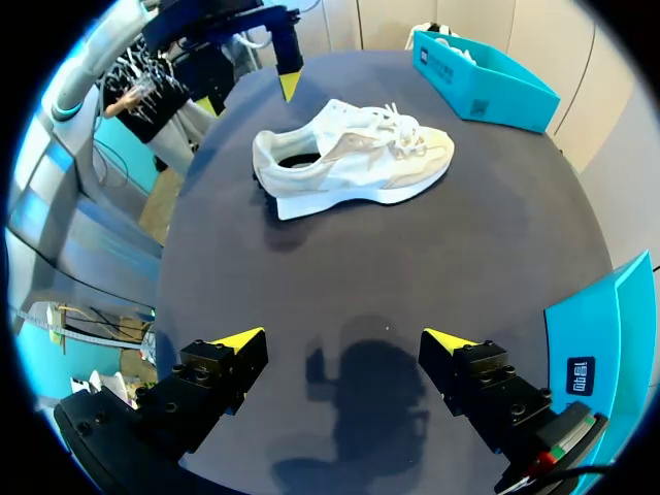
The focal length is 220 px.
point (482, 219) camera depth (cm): 27.2
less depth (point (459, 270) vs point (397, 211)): point (459, 270)
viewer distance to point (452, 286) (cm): 24.5
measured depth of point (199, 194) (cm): 35.6
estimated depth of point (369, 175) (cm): 24.7
